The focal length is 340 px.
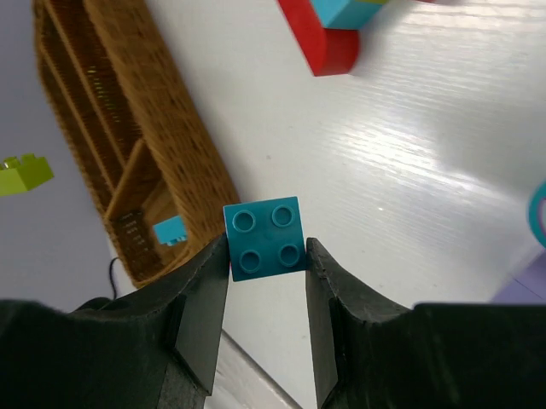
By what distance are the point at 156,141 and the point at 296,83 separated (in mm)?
138

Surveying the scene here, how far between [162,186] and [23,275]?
47.2cm

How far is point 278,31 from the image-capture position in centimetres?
23.1

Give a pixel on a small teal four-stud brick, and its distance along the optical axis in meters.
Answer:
(265, 239), 0.138 meters

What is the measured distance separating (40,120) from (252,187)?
0.528 metres

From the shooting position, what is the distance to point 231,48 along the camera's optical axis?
272 mm

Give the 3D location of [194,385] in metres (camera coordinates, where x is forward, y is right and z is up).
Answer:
(0.088, -0.023, -0.049)

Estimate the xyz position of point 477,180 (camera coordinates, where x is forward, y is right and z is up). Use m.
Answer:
(0.168, 0.100, 0.011)

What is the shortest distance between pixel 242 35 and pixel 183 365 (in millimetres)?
246

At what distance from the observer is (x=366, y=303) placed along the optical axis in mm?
77

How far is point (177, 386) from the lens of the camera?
77 mm

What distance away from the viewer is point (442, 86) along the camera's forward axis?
0.546 ft

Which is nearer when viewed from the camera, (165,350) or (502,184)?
(165,350)

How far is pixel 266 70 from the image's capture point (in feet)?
0.824

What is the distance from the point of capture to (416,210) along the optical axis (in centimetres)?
19.8

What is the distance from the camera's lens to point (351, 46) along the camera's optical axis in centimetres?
18.6

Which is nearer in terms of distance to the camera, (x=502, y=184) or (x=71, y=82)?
(x=502, y=184)

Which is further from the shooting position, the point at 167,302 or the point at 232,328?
the point at 232,328
